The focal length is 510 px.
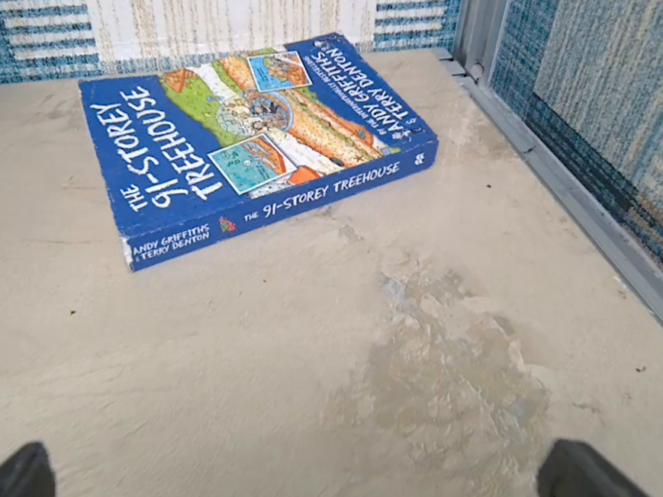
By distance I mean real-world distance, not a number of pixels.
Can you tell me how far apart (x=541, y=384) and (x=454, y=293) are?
55 mm

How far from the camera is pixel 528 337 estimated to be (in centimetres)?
25.5

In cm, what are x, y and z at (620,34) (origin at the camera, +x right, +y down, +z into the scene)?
(19.7, -13.8, 34.8)

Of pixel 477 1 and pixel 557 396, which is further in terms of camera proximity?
pixel 477 1

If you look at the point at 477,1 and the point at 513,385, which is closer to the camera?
the point at 513,385

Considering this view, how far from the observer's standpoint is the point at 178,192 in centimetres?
27.3

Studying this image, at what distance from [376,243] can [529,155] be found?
165 mm

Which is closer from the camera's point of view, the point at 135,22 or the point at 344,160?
the point at 344,160

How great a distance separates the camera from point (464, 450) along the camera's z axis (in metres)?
0.218

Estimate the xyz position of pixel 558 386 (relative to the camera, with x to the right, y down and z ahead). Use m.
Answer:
(0.099, 0.055, 0.239)

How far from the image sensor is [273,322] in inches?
9.95

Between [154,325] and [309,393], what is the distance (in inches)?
3.19

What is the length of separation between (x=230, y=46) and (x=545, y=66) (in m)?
0.276

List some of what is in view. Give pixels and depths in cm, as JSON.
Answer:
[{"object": "blue book", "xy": [253, 151], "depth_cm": 30.1}]

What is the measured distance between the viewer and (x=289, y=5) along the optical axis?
17.52 inches

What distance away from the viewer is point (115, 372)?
230mm

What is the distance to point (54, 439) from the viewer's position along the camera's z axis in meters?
0.210

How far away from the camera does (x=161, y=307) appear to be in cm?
25.4
